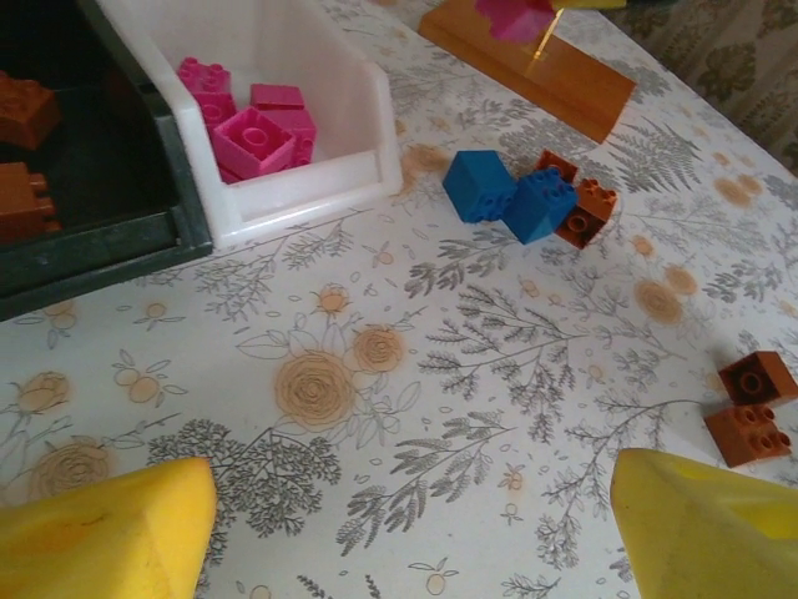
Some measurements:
wrist-cam gripper alignment to the pink lego at (253, 146): left by 83 mm, up by 33 mm
lateral move to align with the blue lego at (480, 187): right by 49 mm
end effector lateral offset to the black tray at (115, 167): left by 168 mm
fingertip distance (the white tray at (287, 43)): 319 mm
gripper advance to level with the blue lego at (480, 187): 255 mm
tool-frame up/down offset to the black tray at (115, 167): up by 19 mm
